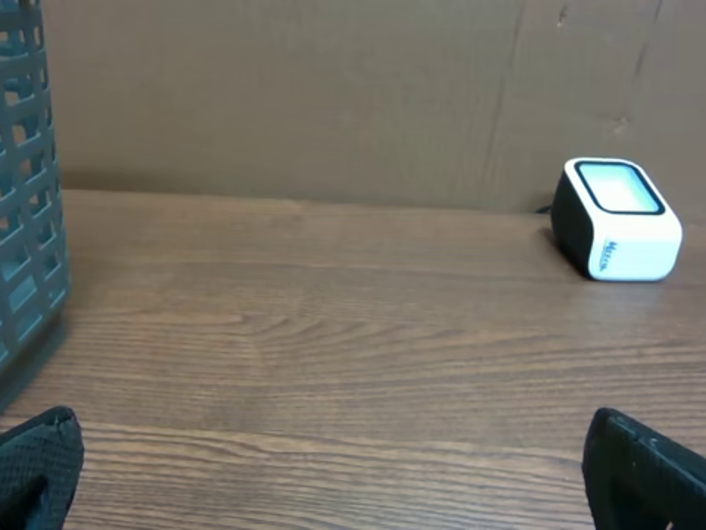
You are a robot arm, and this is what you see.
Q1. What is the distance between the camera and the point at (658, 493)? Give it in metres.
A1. 0.072 m.

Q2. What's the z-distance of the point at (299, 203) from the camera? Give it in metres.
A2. 0.612 m.

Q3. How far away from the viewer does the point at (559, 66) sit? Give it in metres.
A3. 0.548 m, roughly.

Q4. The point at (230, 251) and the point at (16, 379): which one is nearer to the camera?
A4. The point at (16, 379) is closer to the camera.

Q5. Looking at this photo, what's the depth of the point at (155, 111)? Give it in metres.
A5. Maybe 0.577 m.

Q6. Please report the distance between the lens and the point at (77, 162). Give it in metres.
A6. 0.612 m, roughly.

